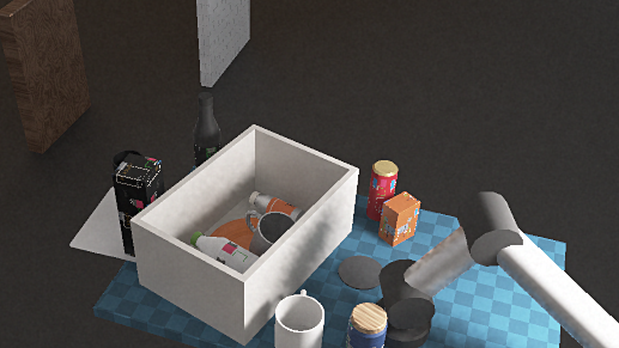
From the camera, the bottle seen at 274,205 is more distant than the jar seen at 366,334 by 0.31 meters.
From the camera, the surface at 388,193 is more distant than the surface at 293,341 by 0.29 meters.
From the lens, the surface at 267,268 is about 1.25 meters away.
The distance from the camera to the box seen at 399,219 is 1.47 meters.
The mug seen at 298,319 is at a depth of 1.32 meters.
